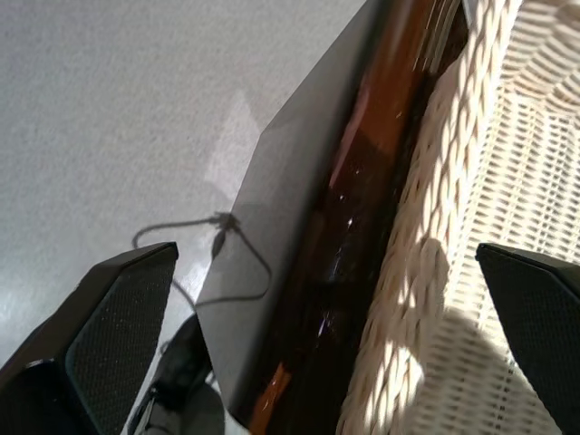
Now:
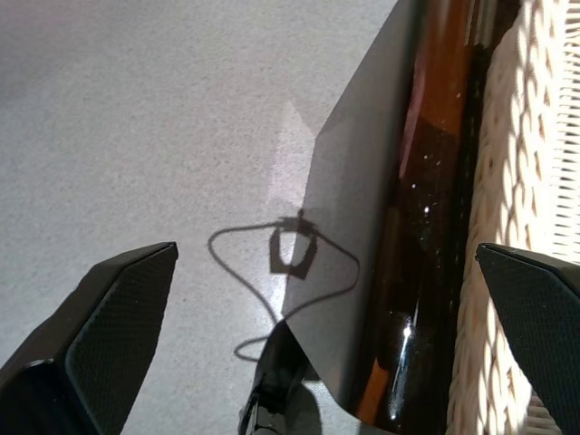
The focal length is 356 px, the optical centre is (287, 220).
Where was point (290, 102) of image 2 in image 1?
[241, 92]
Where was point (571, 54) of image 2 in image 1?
[502, 99]
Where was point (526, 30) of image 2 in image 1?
[468, 61]
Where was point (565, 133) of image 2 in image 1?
[487, 170]
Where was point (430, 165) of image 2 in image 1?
[361, 180]
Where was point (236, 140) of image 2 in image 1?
[177, 117]
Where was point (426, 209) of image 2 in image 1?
[350, 222]
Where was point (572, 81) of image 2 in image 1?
[499, 123]
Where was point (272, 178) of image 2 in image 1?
[209, 165]
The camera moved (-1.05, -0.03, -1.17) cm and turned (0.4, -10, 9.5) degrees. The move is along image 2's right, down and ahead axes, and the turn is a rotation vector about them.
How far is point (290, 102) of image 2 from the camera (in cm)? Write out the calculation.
In image 1: (241, 92)
Lens distortion: small
With the camera's turn undone = (241, 92) rotated by (-0.4, 10, -9.5) degrees = (283, 100)
Shift in x = 283 − 290 = -7 px, too small to triangulate
Depth ≈ 54.6 cm
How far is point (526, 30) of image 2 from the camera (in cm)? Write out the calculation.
In image 1: (468, 61)
Lens distortion: small
With the camera's turn undone = (468, 61) rotated by (-0.4, 10, -9.5) degrees = (520, 11)
Shift in y = 11 − 30 = -19 px
Pixels from centre = 11 − 220 = -209 px
Depth = (focal length × move down − pixels from centre × move ahead) / shift = (356 × (-0.03) − (-209) × (-1.17)) / (-19) = (-10.68 − 244.53) / (-19) = -255.21 / (-19) = 13.4 cm
